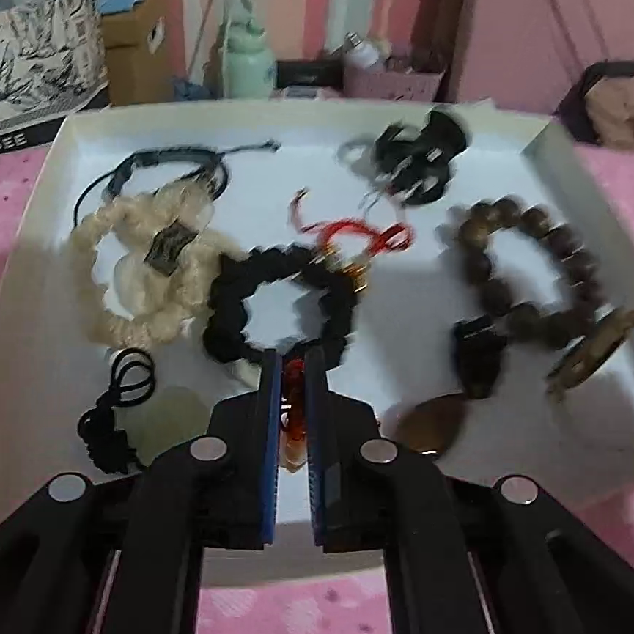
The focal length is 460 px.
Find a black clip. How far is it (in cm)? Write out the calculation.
Position in the image: (421, 159)
Endpoints: (412, 130), (438, 200)
Size in pixels = √((438 - 412)² + (200 - 130)²) = 75 px
Physical size ≈ 4.3 cm
Depth = focal length · physical size / size in pixels = 460 · 4.3 / 75 = 26.4 cm
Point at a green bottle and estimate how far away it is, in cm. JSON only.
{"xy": [248, 60], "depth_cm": 78.2}
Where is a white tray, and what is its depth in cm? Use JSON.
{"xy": [39, 225], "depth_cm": 20.3}
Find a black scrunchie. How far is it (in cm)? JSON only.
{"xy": [281, 309], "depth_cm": 20.6}
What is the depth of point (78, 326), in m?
0.19
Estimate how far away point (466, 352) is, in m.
0.18
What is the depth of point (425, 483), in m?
0.07
